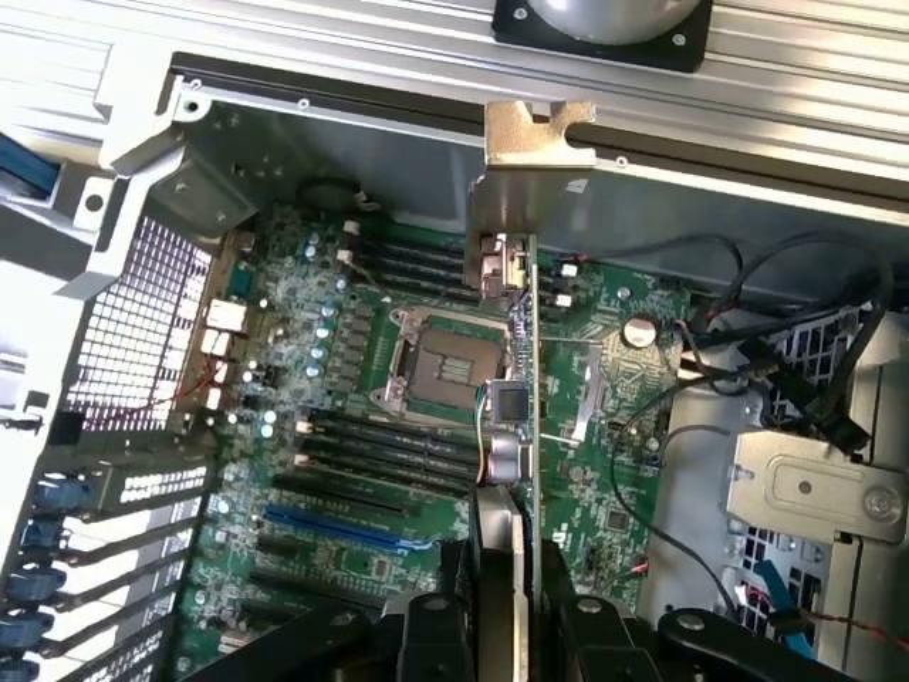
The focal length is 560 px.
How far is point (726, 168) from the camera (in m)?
0.230
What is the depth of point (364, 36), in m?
0.432
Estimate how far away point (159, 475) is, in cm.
30.6
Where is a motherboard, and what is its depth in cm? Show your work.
Pixel: (358, 355)
Edges: (215, 439), (657, 491)
Span in pixels = sqrt((657 - 215)**2 + (491 - 439)**2) = 445 px
Actual span ~ 29.2 cm
Depth = focal length * actual span / span in pixels = 560 * 29.2 / 445 = 36.7 cm
